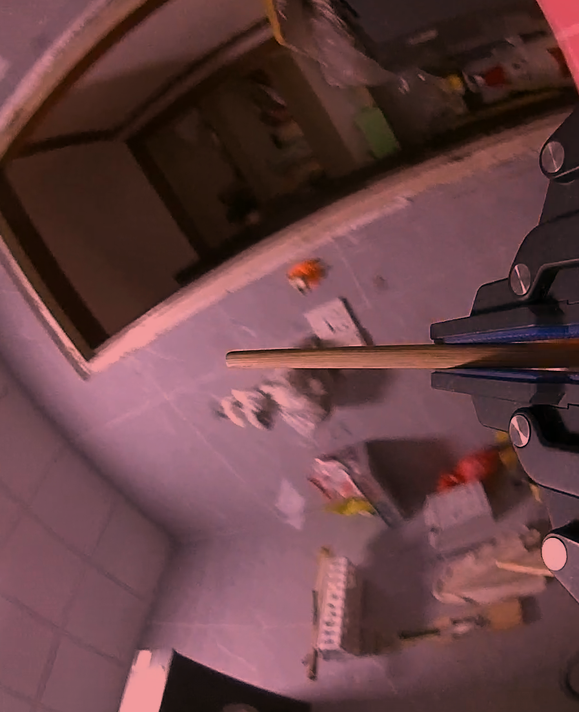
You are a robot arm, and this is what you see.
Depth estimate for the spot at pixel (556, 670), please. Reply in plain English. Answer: 18in, roughly.
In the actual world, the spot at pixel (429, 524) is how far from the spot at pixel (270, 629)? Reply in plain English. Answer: My estimate is 22in.
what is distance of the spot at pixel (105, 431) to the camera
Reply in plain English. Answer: The depth is 47in.
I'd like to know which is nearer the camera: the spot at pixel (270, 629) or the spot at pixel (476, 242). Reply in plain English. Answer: The spot at pixel (476, 242), by the look of it.
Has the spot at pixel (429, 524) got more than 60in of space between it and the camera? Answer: no
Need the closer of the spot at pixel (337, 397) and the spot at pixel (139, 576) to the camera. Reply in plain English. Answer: The spot at pixel (337, 397), it seems.
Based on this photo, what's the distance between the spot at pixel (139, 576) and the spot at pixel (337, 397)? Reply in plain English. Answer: approx 43in
